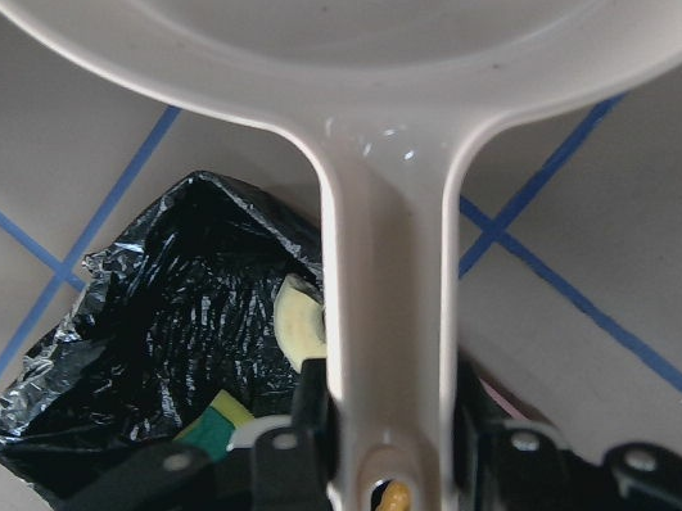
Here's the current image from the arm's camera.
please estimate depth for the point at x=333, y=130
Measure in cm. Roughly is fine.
Approximately 14 centimetres

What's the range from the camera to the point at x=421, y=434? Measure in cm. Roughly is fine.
Approximately 14 centimetres

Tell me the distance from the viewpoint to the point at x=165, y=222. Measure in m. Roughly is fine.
Approximately 0.40 metres

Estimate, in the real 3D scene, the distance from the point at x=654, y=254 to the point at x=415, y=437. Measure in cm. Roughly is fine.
Approximately 34 centimetres

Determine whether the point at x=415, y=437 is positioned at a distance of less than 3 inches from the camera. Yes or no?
No

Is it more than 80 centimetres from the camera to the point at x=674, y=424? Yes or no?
No

